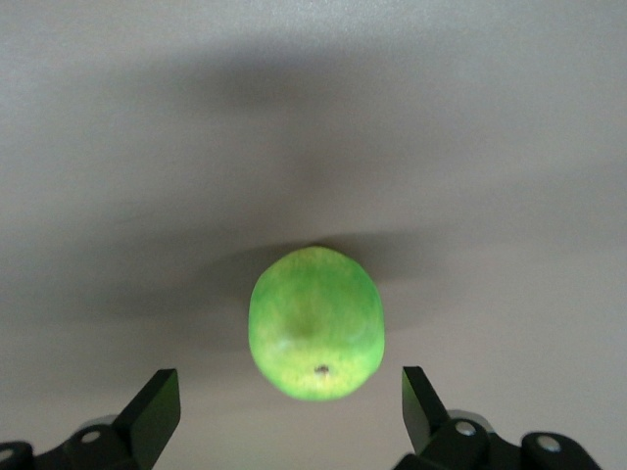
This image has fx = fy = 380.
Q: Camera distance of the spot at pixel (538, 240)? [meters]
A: Approximately 0.237 metres.
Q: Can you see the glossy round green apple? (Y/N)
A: Y.
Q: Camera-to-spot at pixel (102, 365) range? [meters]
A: Approximately 0.286 metres.
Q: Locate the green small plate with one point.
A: I don't see the green small plate anywhere in the frame.
